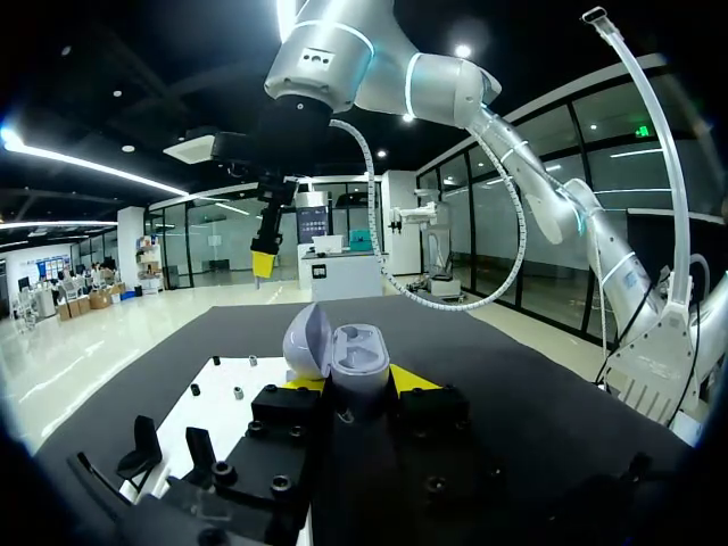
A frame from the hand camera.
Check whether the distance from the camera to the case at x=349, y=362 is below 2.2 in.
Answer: nope
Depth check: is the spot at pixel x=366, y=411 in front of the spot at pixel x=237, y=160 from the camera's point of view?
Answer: yep
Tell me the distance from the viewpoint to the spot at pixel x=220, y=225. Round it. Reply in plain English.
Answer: Around 179 in.
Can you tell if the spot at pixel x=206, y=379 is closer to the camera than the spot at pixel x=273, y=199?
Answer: nope
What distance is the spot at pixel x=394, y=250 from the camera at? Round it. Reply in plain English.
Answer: 181 in.
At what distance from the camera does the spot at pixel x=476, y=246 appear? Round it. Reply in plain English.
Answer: Close to 128 in.
